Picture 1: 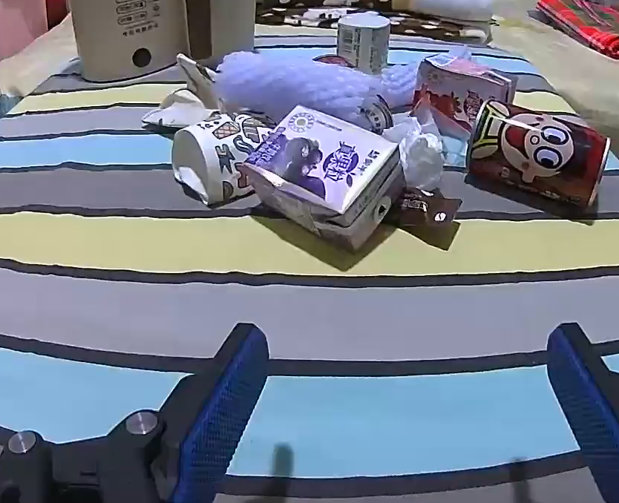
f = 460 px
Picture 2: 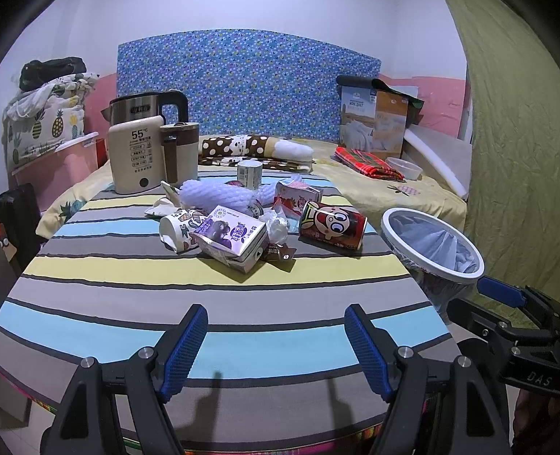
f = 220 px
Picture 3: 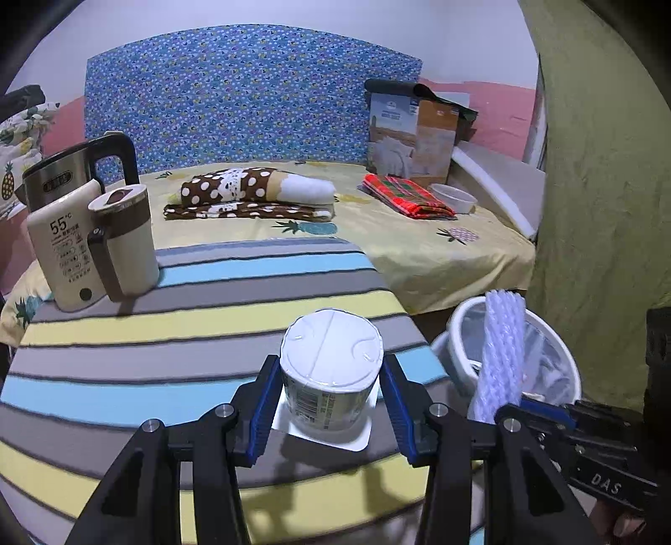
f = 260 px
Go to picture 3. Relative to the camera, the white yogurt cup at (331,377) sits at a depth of 0.101 m.
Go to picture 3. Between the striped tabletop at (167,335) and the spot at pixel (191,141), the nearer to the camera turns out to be the striped tabletop at (167,335).
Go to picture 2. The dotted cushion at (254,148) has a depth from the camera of 0.858 m.
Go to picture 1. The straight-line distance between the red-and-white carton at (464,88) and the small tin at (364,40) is 0.116 m.
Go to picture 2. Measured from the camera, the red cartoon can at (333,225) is 0.282 m away.
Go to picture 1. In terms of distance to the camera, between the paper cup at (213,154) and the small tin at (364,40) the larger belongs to the small tin.
